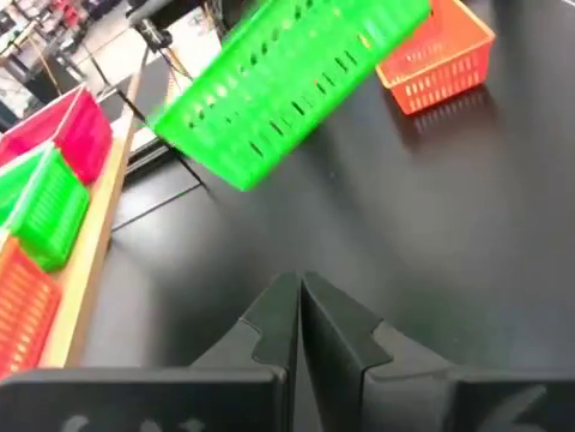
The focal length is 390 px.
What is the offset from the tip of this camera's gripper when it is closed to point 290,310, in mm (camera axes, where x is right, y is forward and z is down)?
(-3, -31, -1)

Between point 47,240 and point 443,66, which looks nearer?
point 47,240

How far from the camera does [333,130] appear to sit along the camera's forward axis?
20.32 inches

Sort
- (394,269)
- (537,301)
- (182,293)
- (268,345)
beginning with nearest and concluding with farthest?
1. (268,345)
2. (537,301)
3. (394,269)
4. (182,293)

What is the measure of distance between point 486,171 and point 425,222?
76 millimetres

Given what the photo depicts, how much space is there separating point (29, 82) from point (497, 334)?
162.90 inches

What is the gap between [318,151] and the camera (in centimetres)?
50.3

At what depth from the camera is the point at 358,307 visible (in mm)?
81

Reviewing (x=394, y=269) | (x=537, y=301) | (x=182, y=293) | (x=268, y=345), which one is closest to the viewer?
(x=268, y=345)

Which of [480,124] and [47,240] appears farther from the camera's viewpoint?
[480,124]

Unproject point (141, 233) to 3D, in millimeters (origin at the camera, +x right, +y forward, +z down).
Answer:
(-221, 575, 26)

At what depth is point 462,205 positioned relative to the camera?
0.366m

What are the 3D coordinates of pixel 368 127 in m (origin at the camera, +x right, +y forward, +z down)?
(0.099, 0.488, -0.109)

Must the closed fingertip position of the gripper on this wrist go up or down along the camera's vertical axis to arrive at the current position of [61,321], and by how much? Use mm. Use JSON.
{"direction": "down", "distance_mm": 60}

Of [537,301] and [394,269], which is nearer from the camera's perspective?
[537,301]

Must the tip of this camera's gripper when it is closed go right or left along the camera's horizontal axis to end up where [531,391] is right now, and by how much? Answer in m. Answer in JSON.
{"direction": "right", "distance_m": 0.019}

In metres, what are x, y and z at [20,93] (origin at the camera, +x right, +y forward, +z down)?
(-2.505, 3.473, -1.156)

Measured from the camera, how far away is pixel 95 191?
1.312 ft

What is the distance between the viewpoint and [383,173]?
0.432 metres

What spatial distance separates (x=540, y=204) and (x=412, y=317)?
0.143 m

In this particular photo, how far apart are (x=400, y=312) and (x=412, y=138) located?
0.207 meters

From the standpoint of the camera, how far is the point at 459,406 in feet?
0.120

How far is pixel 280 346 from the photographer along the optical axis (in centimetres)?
6.4

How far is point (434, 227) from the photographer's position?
365 millimetres

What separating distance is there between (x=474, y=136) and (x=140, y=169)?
539mm

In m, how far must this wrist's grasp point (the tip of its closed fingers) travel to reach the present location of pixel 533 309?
0.256

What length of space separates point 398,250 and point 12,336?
12.51 inches
